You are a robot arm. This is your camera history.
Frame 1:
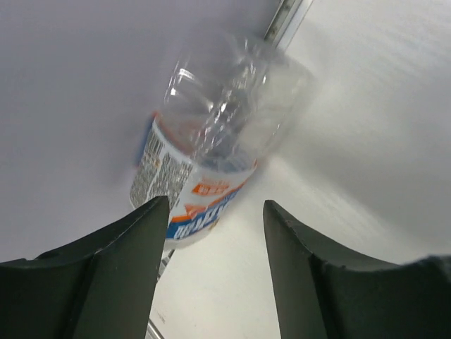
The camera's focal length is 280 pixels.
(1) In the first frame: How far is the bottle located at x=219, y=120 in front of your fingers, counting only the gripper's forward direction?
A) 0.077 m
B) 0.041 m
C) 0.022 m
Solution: A)
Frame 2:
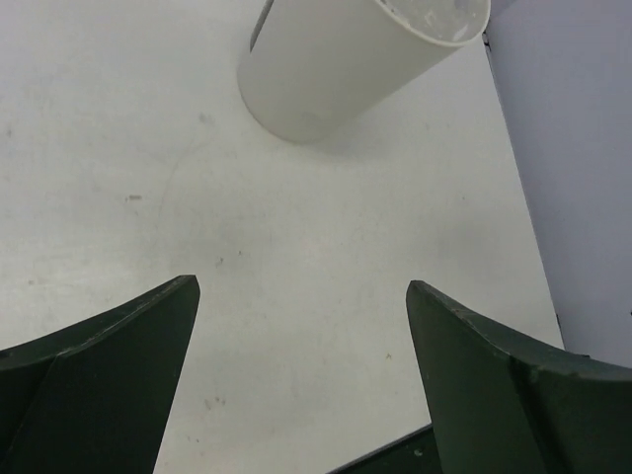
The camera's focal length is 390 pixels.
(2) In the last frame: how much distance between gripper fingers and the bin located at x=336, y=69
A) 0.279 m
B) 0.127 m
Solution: A)
